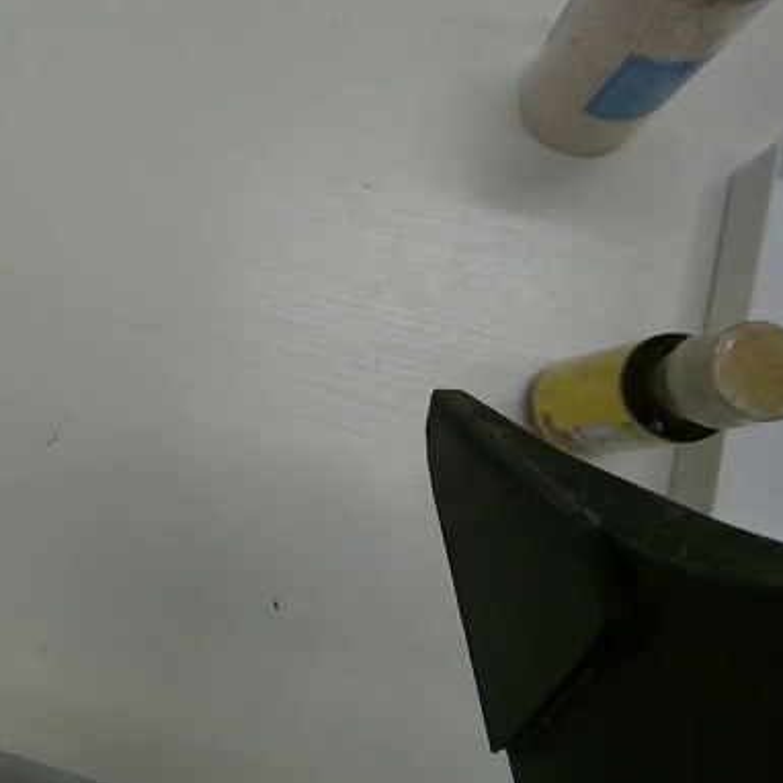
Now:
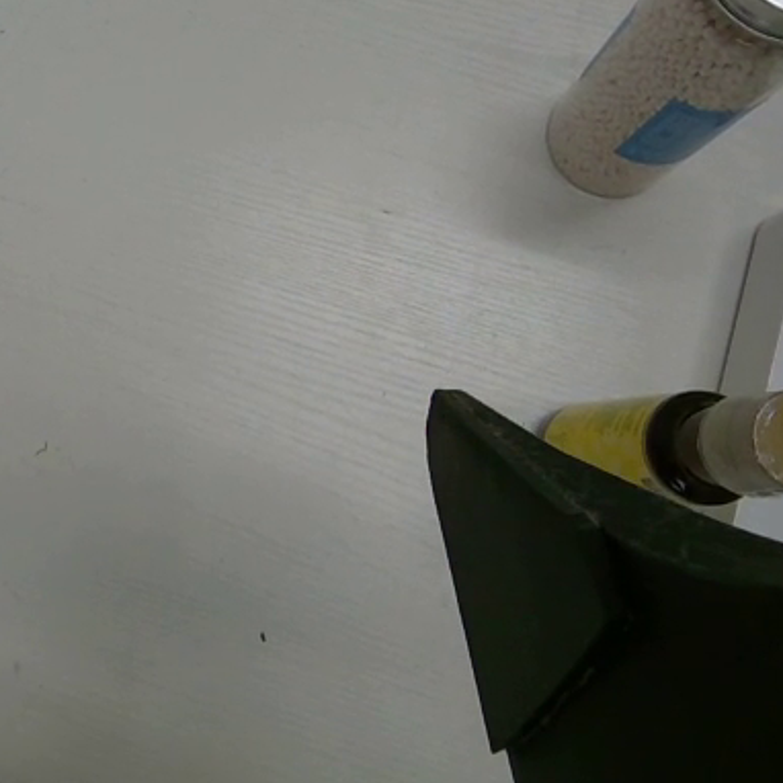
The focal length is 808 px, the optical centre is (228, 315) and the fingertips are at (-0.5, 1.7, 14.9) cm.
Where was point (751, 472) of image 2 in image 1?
[715, 404]
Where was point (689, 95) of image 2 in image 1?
[646, 49]
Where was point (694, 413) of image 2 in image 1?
[665, 354]
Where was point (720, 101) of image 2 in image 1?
[676, 53]
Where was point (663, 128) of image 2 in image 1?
[626, 83]
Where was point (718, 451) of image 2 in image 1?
[685, 388]
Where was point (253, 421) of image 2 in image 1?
[252, 399]
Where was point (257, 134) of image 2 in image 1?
[241, 122]
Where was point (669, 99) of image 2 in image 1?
[627, 55]
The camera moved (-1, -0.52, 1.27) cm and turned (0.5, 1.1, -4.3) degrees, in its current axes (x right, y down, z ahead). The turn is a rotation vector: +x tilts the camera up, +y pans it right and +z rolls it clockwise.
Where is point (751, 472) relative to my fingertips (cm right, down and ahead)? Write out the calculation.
Same point in image 1: (715, 404)
Lens distortion: small
With the camera's turn undone = (715, 404) rotated by (-0.5, -1.1, 4.3) degrees = (686, 445)
Shift in x = 686 - 751 = -65 px
Pixels from centre = 686 - 228 = 458 px
Depth = (focal length * move right - pixels from centre * move ahead) / shift = (808 * (-1) - 458 * 1.27) / (-65) = (-808 - 581.66) / (-65) = -1389.66 / (-65) = 21.4 cm
Right of the camera: about 14.1 cm
Down from the camera: about 4.2 cm
From the fingertips = (right, down, depth) - fingertips = (14.1, 4.2, 21.4) - (-0.5, 1.7, 14.9) = (14.6, 2.5, 6.5) cm
Would the fingertips close on that exact spot? no
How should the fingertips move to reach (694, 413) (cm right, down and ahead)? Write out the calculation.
Same point in image 1: (665, 354)
Lens distortion: small
With the camera's turn undone = (665, 354) rotated by (-0.5, -1.1, 4.3) degrees = (641, 392)
Shift in x = 641 - 694 = -53 px
Pixels from centre = 641 - 228 = 413 px
Depth = (focal length * move right - pixels from centre * move ahead) / shift = (808 * (-1) - 413 * 1.27) / (-53) = (-808 - 524.51) / (-53) = -1332.51 / (-53) = 25.1 cm
Right of the camera: about 14.7 cm
Down from the camera: about 3.1 cm
From the fingertips = (right, down, depth) - fingertips = (14.7, 3.1, 25.1) - (-0.5, 1.7, 14.9) = (15.2, 1.4, 10.2) cm
Would the fingertips close on that exact spot? no
